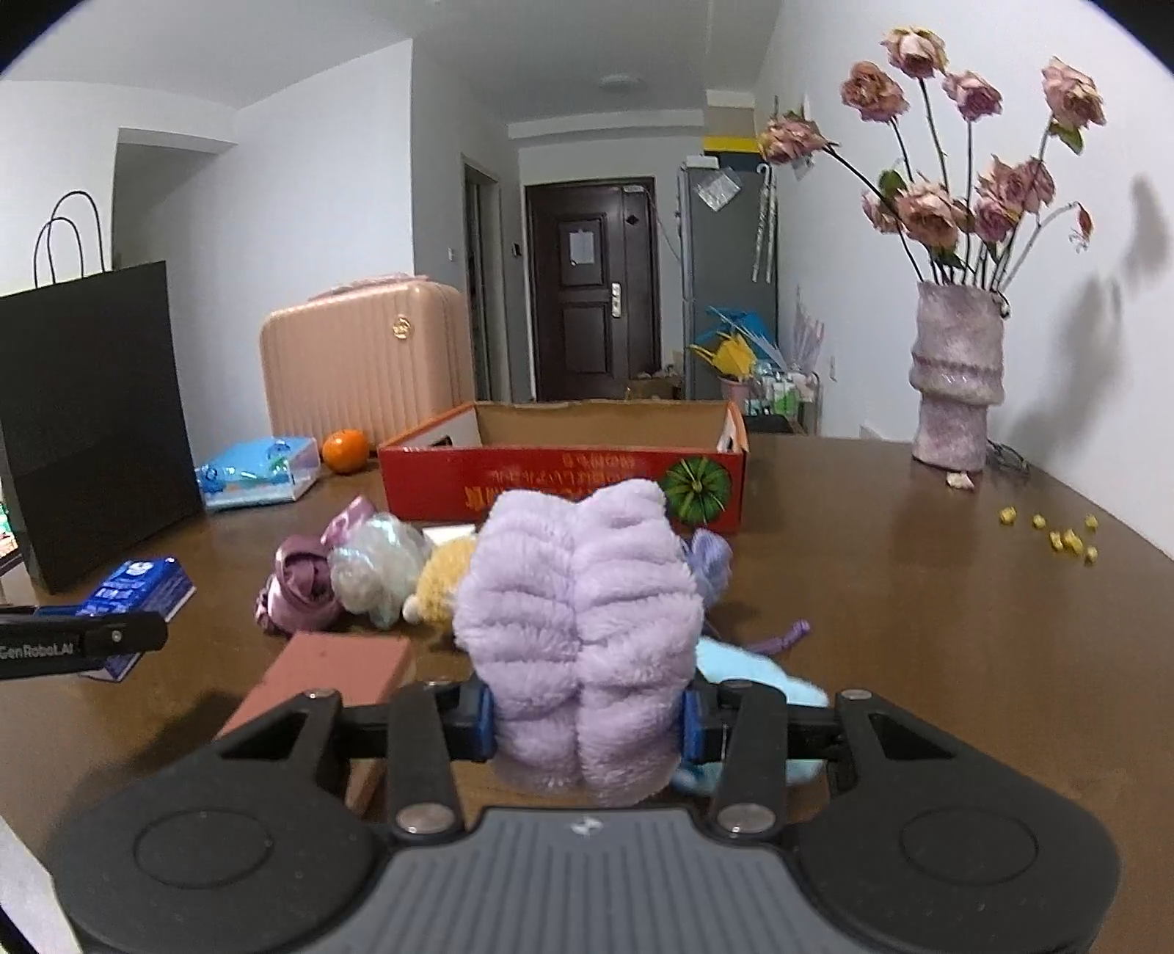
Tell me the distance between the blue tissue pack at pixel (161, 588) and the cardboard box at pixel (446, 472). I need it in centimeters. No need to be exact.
28 cm

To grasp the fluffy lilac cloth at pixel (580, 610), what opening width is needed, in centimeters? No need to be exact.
5 cm

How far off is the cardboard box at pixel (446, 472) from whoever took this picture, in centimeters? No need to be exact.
47 cm

